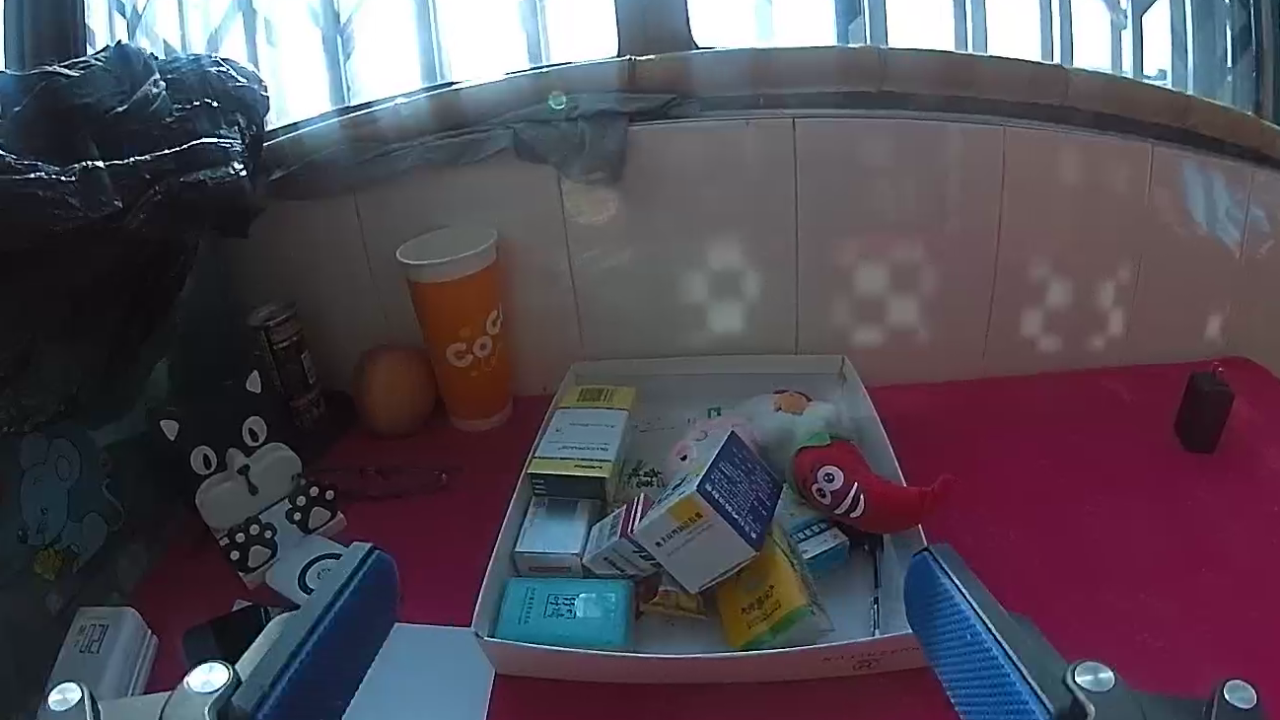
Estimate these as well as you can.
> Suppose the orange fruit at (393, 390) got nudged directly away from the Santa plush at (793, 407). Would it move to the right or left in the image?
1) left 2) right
1
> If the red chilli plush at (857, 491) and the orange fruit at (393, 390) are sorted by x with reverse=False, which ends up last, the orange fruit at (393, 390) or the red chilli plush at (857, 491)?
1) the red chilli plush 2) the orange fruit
1
